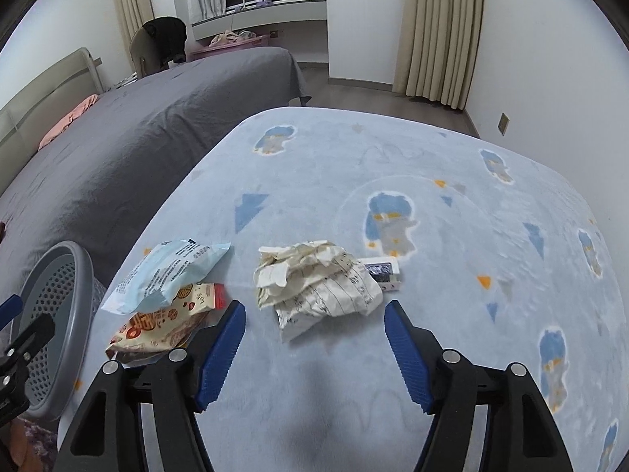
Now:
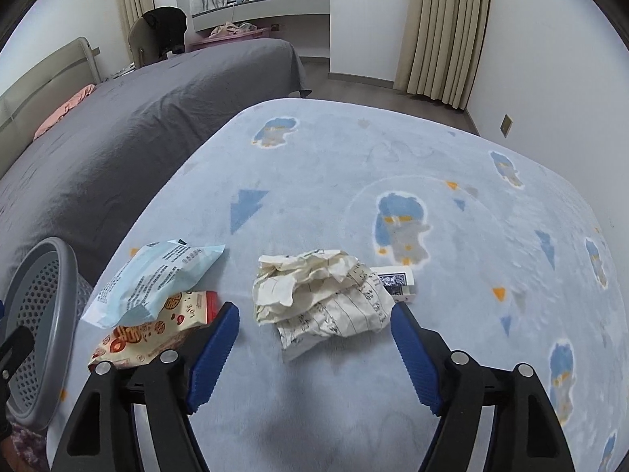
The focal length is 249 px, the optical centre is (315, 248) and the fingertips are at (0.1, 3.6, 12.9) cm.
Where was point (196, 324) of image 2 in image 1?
[205, 309]
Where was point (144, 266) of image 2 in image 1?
[159, 261]
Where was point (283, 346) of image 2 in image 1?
[281, 326]
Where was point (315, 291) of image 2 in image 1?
[307, 276]
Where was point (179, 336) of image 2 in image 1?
[190, 322]
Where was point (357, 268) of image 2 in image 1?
[344, 257]
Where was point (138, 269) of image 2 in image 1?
[154, 263]
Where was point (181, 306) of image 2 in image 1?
[192, 295]
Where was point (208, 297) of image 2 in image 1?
[216, 288]
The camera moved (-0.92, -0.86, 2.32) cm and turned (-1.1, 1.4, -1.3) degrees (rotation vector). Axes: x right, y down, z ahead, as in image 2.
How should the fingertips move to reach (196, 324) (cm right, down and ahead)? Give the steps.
Match in image 1: (205, 309)
Lens distortion: too large to triangulate
Depth by eye: about 13.6 cm
Right of the camera: about -7.3 cm
Down from the camera: about 4.7 cm
Offset = (right, down, depth) - fingertips = (-7.3, 4.7, 13.6) - (0.1, 3.6, 12.9) = (-7.4, 1.1, 0.7) cm
Between the fingers? no
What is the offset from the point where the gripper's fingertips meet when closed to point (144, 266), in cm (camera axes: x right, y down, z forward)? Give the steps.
Match in image 1: (159, 261)
Lens distortion: too large to triangulate
Depth by eye: about 14.1 cm
Right of the camera: about -11.6 cm
Down from the camera: about 1.2 cm
Offset = (right, down, depth) - fingertips = (-11.6, 1.2, 14.1) - (0.1, 3.6, 12.9) = (-11.7, -2.4, 1.2) cm
Between the fingers? no
